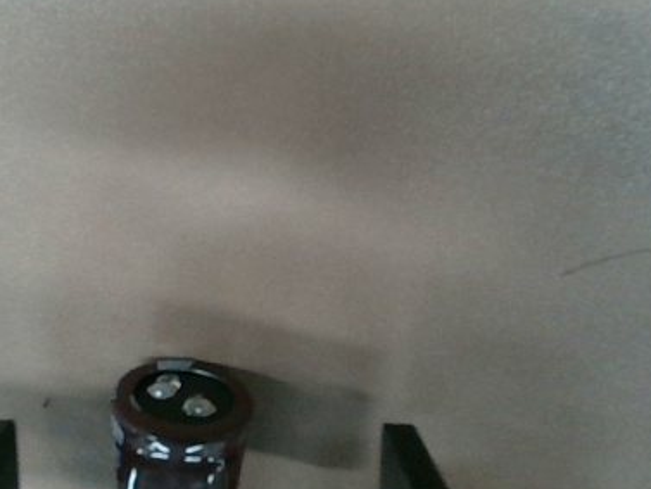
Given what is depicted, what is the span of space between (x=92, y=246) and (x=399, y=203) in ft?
0.222

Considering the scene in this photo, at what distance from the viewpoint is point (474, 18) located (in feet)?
0.435

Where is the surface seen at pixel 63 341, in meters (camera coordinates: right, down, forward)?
(-0.061, 0.023, 0.151)

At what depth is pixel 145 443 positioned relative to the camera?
0.129 m

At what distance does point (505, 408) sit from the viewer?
0.162 meters

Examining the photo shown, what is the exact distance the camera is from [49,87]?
131 millimetres

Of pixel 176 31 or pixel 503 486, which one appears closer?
pixel 176 31

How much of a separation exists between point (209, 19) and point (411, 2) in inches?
1.56

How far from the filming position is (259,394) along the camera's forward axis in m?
0.158

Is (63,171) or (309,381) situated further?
(309,381)

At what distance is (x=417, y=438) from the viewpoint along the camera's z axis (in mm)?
148

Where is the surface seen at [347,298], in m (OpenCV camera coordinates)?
(0.004, 0.012, 0.151)

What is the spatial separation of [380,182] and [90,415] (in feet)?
0.290

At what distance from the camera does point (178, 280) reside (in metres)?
0.147

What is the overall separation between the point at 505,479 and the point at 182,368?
82 mm

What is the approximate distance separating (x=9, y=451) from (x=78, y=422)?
0.060 feet

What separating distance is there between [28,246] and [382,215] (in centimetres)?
7.8

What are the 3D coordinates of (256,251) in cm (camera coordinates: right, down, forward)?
(-1.5, 0.1, 14.6)

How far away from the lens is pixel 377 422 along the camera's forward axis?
0.531 ft

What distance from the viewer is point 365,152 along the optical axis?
0.460 ft

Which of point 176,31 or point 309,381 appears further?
point 309,381
